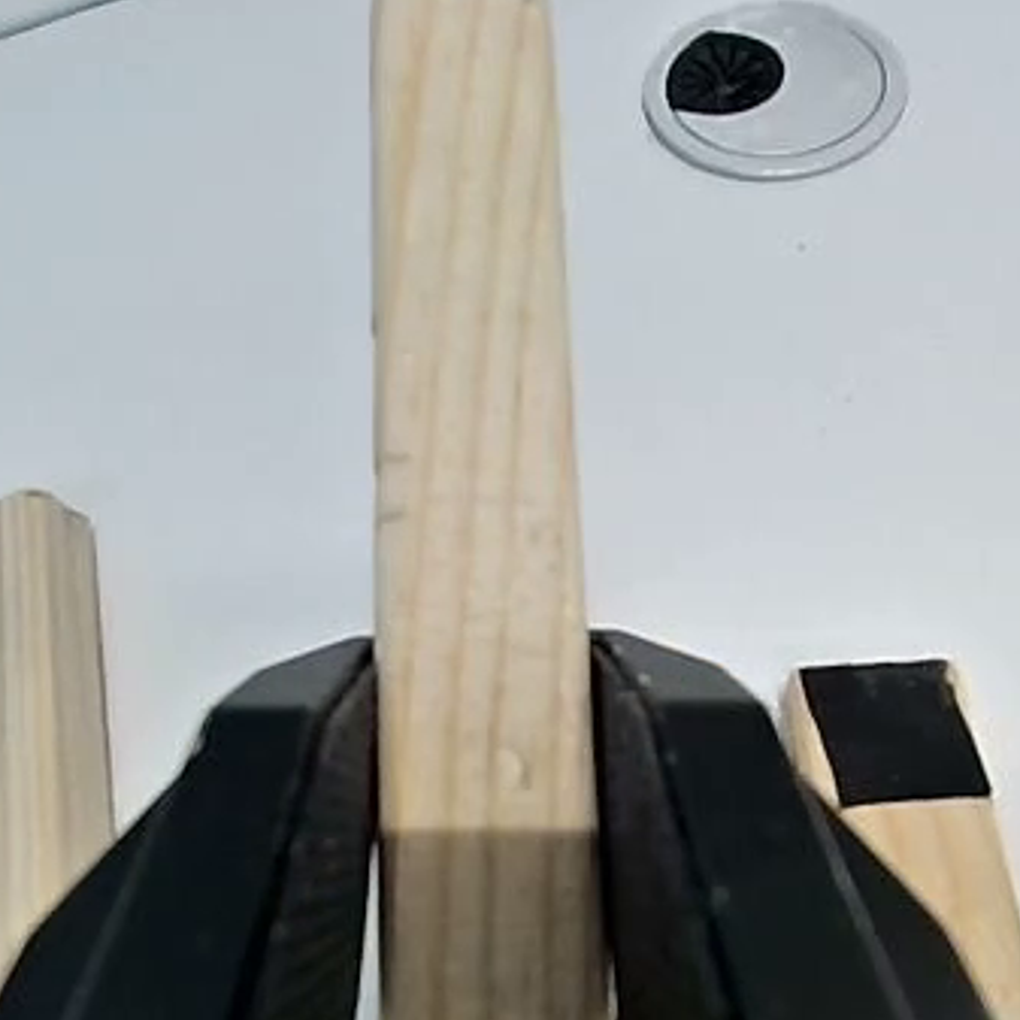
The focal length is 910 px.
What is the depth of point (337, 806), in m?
0.079
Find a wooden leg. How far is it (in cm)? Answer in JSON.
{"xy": [464, 276], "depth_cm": 11.0}
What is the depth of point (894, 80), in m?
0.212
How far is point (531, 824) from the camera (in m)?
0.089
